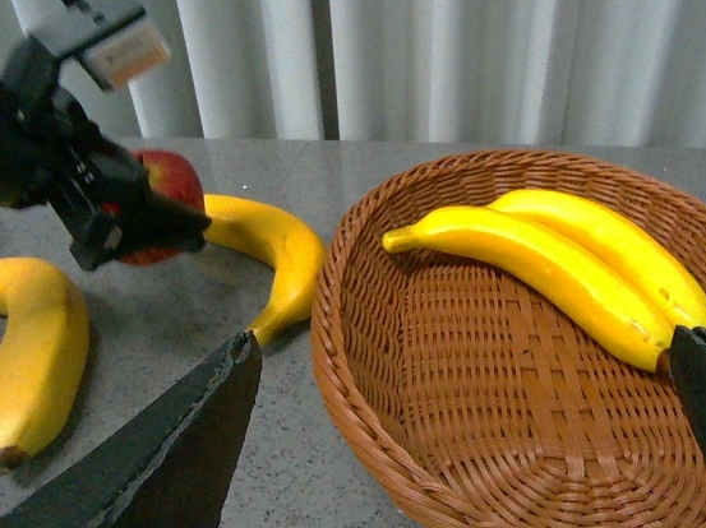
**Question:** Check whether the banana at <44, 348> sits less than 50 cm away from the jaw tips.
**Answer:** Yes

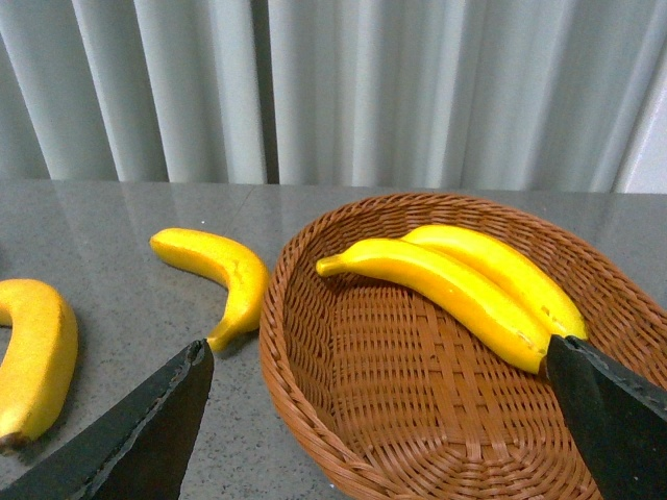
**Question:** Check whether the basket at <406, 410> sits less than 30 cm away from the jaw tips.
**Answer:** Yes

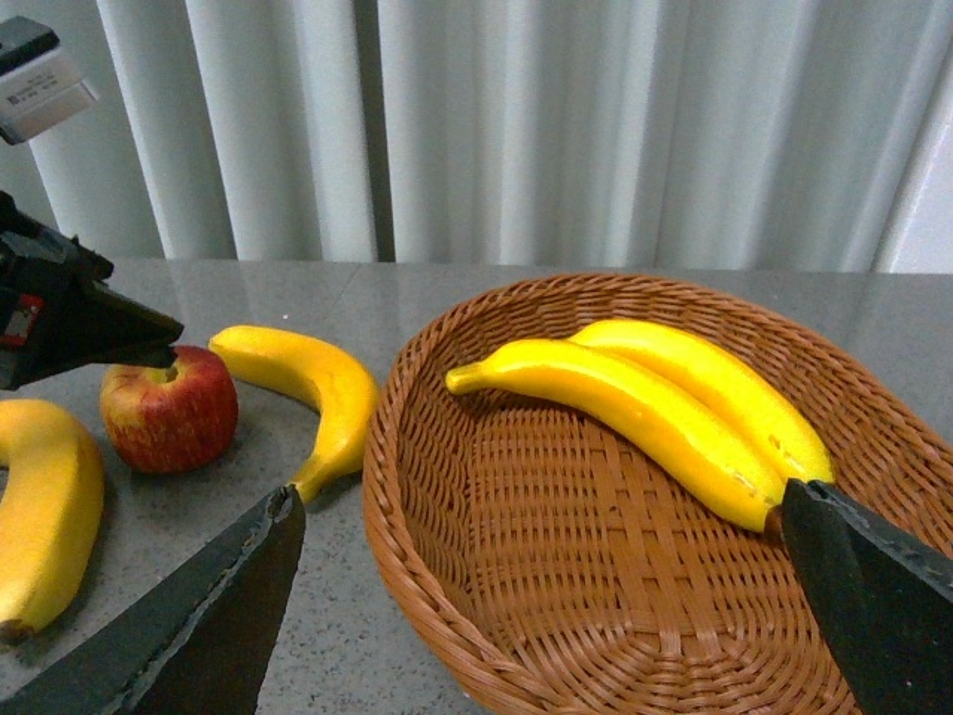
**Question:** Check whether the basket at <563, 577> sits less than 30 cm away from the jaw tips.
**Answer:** Yes

